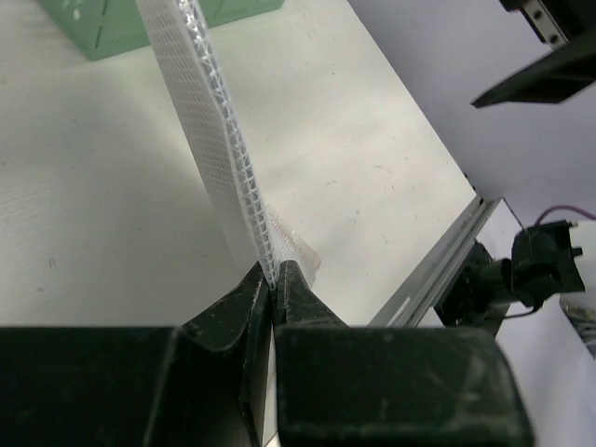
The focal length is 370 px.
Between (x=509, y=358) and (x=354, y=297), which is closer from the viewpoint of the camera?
(x=354, y=297)

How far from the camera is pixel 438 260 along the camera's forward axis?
534mm

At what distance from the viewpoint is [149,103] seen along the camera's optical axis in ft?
1.14

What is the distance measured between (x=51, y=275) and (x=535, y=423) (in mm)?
626

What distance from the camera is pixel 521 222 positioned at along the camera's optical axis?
0.73 metres

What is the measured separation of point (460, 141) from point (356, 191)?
0.38 metres

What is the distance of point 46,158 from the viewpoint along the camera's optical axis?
0.899 ft

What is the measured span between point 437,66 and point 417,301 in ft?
1.57

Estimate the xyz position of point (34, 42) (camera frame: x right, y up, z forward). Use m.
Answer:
(-0.215, 0.155, 0.304)

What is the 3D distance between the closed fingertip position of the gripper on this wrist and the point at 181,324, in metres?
0.17

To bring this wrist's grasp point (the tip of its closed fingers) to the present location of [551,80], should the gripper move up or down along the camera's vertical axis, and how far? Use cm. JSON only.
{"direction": "up", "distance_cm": 10.7}

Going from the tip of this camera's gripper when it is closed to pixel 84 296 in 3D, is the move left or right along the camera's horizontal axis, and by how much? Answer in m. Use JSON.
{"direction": "left", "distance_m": 0.138}

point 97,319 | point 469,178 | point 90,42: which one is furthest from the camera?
point 469,178

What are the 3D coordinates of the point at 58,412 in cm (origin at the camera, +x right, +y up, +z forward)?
(-1.9, -1.5, 3.0)

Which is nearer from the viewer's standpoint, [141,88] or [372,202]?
[141,88]

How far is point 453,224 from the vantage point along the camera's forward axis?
1.949ft

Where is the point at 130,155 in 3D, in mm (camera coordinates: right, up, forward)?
(-138, 61, 315)

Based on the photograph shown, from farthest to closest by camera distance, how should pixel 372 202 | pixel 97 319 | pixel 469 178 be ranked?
1. pixel 469 178
2. pixel 372 202
3. pixel 97 319

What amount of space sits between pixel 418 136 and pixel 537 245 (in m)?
0.28

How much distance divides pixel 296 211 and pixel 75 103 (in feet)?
0.75

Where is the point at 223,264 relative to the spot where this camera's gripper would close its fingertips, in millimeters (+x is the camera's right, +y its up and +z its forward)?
(-55, -17, 176)

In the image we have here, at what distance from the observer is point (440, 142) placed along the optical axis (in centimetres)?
68.5

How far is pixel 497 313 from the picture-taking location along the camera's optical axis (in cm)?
56.6

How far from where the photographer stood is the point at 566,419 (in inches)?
22.21

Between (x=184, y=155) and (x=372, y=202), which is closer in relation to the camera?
(x=184, y=155)

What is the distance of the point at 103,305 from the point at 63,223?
0.223 ft

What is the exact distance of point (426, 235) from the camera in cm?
53.3
